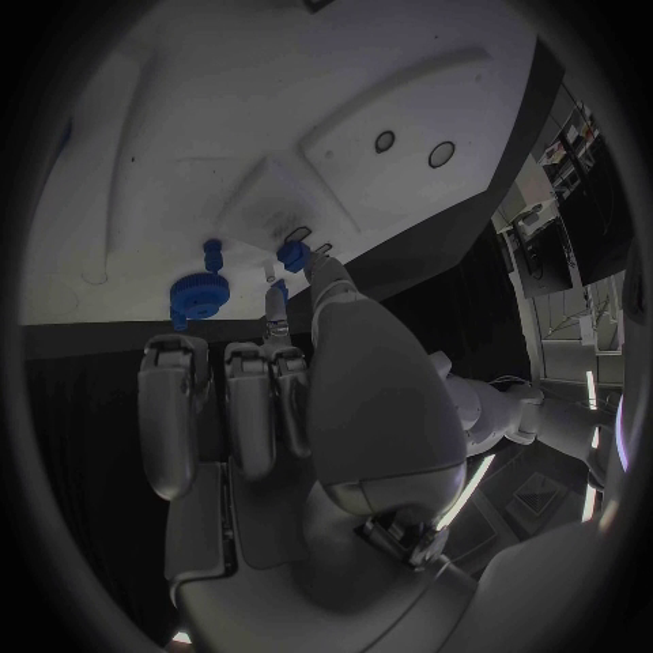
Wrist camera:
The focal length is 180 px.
Can you see the blue gear? Yes or no?
Yes.
Compute the depth of the small blue peg at (211,250) in camera coordinates.
115 mm.
